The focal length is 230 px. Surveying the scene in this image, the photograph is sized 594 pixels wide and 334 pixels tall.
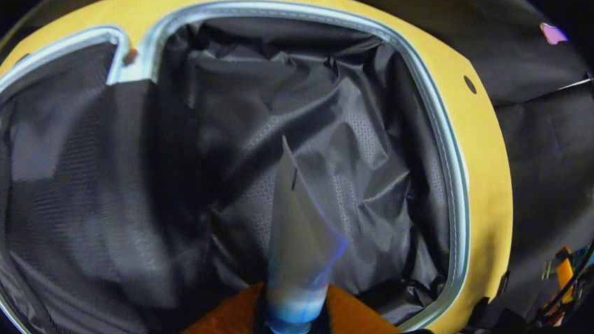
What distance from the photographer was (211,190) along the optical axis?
0.473 ft

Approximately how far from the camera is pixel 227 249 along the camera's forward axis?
13.9cm

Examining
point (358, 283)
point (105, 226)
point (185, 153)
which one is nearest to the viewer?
point (105, 226)

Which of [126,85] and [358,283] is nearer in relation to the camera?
[126,85]

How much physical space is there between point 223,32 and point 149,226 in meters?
0.164

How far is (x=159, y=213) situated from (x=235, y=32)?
158mm

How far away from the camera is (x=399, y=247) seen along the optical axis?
178 millimetres

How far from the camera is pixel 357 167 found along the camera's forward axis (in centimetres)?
18.5

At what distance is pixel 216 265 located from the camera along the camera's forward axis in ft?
0.429

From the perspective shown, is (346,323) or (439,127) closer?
(346,323)

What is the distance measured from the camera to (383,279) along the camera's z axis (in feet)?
0.559

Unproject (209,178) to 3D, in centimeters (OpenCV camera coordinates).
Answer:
(-6.0, 0.8, 14.5)

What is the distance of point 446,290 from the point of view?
0.137 meters

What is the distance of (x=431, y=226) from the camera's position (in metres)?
0.161

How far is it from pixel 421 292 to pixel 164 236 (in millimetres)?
208

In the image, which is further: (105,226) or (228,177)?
(228,177)

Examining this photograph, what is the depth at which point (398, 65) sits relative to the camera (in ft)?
0.559

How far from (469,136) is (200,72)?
17.23 inches

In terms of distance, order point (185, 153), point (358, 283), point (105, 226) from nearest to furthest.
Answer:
point (105, 226)
point (185, 153)
point (358, 283)

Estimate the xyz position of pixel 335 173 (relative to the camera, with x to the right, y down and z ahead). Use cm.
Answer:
(3.1, 0.6, 17.9)

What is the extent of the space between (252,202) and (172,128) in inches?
3.13

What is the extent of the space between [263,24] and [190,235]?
180mm

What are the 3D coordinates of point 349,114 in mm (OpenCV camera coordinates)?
(47, -53, 190)
